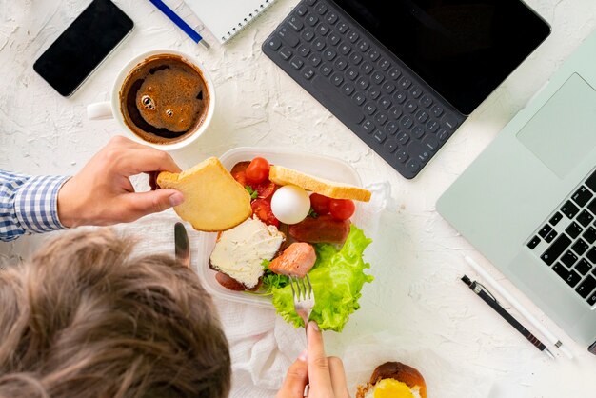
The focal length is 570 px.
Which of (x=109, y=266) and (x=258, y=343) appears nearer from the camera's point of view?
(x=109, y=266)

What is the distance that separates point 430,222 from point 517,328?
193 mm

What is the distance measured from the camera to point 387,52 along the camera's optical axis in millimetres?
793

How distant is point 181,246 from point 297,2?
0.38m

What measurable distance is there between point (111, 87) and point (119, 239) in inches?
11.5

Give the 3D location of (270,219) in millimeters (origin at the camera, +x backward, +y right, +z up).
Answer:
(-785, -37, -28)

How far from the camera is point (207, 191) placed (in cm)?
71

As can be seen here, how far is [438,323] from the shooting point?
815mm

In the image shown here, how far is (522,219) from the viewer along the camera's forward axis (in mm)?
770

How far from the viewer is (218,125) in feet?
2.68

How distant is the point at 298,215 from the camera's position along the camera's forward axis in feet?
2.48

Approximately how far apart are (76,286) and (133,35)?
1.42 feet

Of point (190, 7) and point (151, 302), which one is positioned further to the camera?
point (190, 7)

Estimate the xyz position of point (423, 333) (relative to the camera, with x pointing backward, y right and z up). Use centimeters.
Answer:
(-82, 18, -19)

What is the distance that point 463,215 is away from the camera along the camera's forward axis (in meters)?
0.78

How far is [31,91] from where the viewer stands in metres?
0.82

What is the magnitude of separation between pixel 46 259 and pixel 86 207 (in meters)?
0.15

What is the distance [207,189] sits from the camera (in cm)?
71

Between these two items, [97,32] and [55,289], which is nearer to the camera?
[55,289]

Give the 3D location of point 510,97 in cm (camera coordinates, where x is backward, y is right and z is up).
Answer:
(-81, 30, 14)

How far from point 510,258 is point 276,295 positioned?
0.32 meters
